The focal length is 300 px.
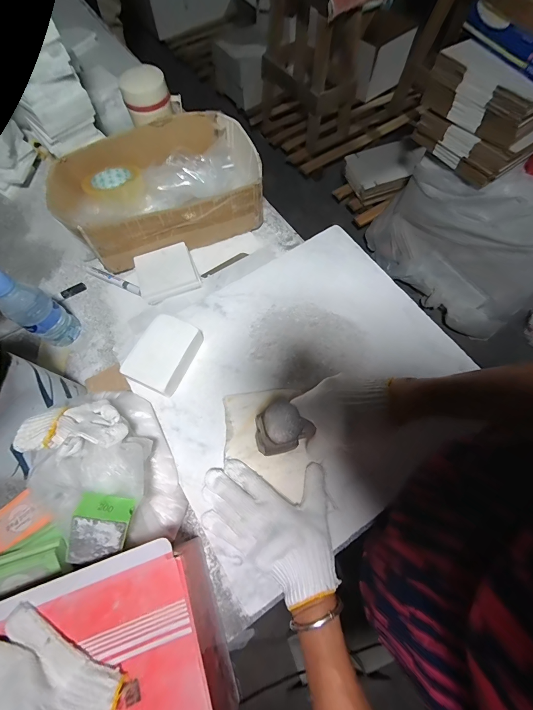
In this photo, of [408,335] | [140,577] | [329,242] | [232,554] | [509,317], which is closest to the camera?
[140,577]

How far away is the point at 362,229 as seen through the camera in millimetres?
1546

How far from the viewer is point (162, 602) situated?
0.32 m

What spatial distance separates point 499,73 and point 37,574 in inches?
57.20

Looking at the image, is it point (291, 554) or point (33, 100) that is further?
point (33, 100)

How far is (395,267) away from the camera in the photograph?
145.5cm

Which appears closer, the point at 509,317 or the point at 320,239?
the point at 320,239

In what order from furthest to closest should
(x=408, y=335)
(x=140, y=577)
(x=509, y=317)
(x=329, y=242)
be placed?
(x=509, y=317) → (x=329, y=242) → (x=408, y=335) → (x=140, y=577)

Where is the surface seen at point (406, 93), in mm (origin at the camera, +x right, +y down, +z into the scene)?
(833, -1559, 1811)

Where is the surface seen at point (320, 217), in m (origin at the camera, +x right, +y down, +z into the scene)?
(0.296, -0.755, 1.664)

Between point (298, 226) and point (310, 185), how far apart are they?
347 mm

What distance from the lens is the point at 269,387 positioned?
0.46m

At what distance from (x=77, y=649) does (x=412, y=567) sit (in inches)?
13.47

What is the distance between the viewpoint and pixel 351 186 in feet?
5.02

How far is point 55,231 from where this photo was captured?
634 mm

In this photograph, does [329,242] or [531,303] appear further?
[531,303]

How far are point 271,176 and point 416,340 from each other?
1.92 meters

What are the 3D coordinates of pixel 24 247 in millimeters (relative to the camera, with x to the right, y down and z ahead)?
(-506, -226, 634)

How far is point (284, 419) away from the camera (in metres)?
0.30

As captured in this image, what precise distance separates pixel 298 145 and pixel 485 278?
47.30 inches

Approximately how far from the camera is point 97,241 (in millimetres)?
523

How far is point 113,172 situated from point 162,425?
0.51 metres

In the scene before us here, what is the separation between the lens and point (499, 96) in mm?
808
